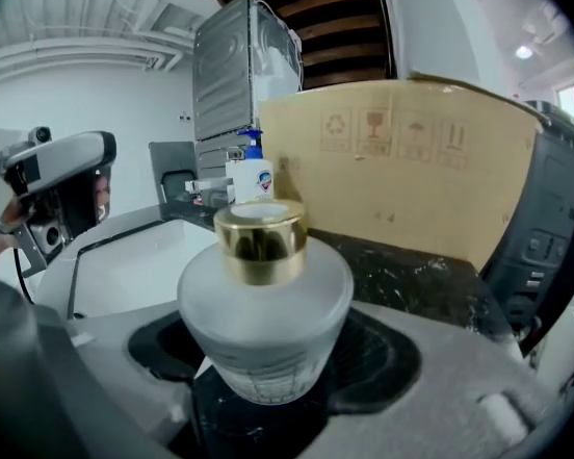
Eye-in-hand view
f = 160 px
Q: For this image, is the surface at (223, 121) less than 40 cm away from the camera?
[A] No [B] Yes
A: A
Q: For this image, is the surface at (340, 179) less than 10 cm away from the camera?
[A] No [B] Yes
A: A
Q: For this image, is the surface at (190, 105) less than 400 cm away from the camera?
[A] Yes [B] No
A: A
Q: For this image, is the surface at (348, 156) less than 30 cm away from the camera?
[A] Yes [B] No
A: A
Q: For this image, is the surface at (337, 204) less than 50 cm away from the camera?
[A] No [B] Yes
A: B
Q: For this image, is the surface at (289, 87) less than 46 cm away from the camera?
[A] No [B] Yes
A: A
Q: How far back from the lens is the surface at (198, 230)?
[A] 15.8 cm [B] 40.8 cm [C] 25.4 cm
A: B
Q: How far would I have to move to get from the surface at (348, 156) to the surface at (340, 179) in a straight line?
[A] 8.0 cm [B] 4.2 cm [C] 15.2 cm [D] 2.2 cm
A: B
